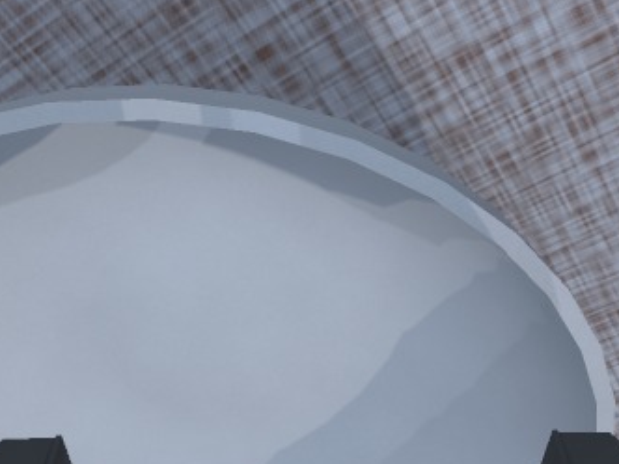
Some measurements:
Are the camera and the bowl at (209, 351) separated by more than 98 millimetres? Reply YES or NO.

YES

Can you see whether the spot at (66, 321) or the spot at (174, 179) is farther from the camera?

the spot at (66, 321)

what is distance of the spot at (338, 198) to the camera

about 142 millimetres

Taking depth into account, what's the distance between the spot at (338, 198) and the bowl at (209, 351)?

about 55 millimetres

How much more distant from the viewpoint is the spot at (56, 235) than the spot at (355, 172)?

about 24 millimetres

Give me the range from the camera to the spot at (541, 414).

about 147 millimetres

